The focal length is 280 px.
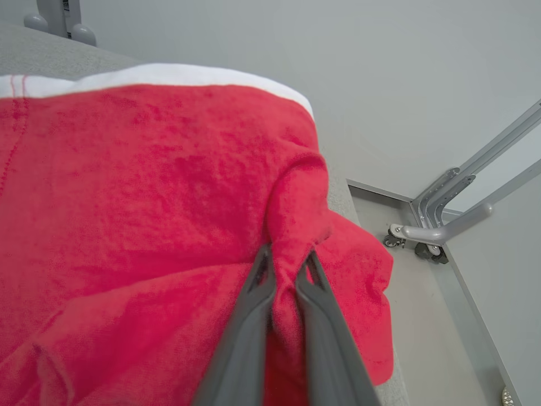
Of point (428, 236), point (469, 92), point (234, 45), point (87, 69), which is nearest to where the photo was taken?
point (87, 69)

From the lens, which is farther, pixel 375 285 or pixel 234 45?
pixel 234 45

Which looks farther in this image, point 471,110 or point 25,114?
point 471,110

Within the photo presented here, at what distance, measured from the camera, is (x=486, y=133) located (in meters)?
0.751

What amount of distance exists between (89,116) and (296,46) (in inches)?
21.55

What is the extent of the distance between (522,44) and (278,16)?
532 millimetres

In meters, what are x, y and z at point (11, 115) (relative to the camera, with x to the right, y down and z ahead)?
(-0.108, -0.037, 0.120)

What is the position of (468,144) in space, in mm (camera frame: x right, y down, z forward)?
(560, -168, 774)

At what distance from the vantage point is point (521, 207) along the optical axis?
652mm

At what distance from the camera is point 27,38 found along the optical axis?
0.863 feet

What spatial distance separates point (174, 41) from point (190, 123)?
533 millimetres

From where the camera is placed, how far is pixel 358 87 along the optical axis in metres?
0.644

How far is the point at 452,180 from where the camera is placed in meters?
0.840

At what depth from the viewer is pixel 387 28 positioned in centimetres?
56.1

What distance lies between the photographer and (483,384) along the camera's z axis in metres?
0.640

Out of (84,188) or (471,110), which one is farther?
(471,110)

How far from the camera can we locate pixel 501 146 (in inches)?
29.75

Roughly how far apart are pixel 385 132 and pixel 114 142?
0.735 m

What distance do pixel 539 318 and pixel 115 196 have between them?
2.727 ft

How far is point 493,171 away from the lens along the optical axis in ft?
2.631

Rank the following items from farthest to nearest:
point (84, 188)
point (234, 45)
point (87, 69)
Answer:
point (234, 45)
point (87, 69)
point (84, 188)

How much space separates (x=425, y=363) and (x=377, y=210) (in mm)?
472

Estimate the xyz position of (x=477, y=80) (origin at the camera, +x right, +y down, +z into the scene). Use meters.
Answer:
(0.484, -0.286, 0.642)
